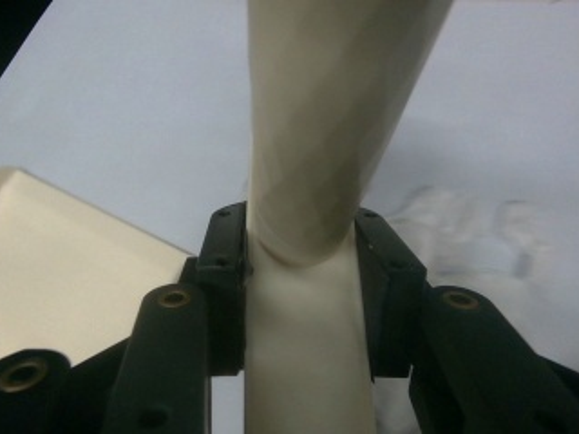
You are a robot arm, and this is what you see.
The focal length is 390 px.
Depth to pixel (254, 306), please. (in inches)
3.2 inches

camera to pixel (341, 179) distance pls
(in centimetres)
6.5 centimetres

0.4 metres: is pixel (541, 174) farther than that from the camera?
no

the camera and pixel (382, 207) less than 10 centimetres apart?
no

